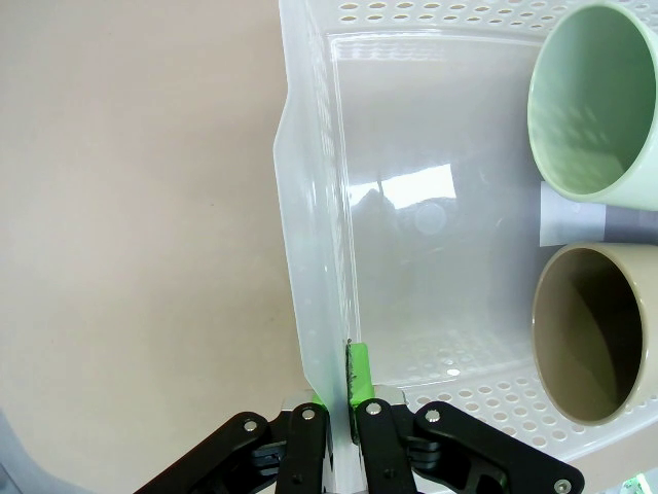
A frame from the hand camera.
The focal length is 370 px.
Estimate how far from the lens the mint cup at pixel (x=596, y=103) is. Measure in cm. Round it. Say it as you would aloud.
fifteen centimetres
How far back from the lens is the spot at pixel (x=174, y=102), in cm? Round it. Say it as you would aloud.
twenty centimetres
how far the spot at pixel (x=439, y=117) from the mint cup at pixel (x=596, y=103)
Measure in cm. Round it. Say it as you would aloud.
nine centimetres
So how far away from us is the spot at pixel (x=273, y=184) in this picture, in cm? Round it. Say it as you would aloud.
twenty centimetres
Guess how far the spot at pixel (x=216, y=182) is from the lens. Measure in cm. Round it. Say it as you would aloud.
twenty-one centimetres
Estimate how far the spot at pixel (x=422, y=463) lies from the spot at pixel (x=22, y=277) in the physical scene. Measure in cm. Round it. Say it as you would aloud.
thirty-four centimetres
Out of the spot at pixel (x=606, y=227) and the spot at pixel (x=22, y=277), which is closer in?
the spot at pixel (x=606, y=227)
Checking: how far is the spot at pixel (x=216, y=182) from the spot at pixel (x=174, y=102), in cm? Round it. Say it as you would aloud.
six centimetres
